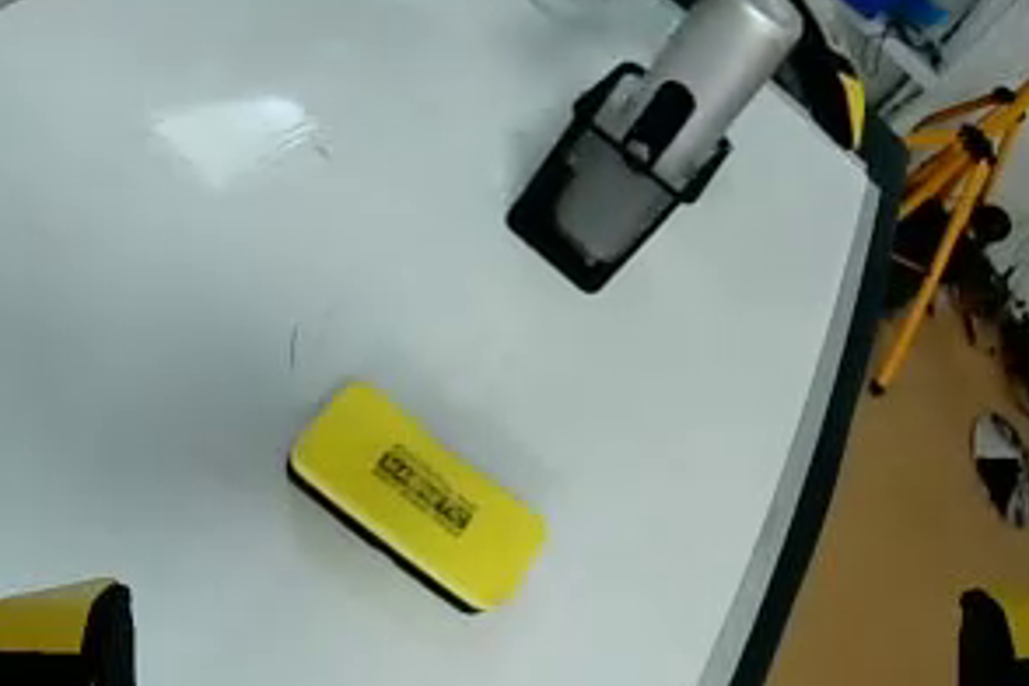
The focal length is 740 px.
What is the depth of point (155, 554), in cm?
25.3
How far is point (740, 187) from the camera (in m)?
0.57
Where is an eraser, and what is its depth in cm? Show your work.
Pixel: (421, 495)
Edges: (316, 418), (524, 583)
Size in pixels = √((524 - 316)² + (583 - 418)²) = 265 px
Actual size ≈ 11.1 cm
Distance = focal length · actual size / size in pixels = 740 · 11.1 / 265 = 31.0 cm
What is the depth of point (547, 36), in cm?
56.6
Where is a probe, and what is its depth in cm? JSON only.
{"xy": [635, 152], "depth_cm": 37.5}
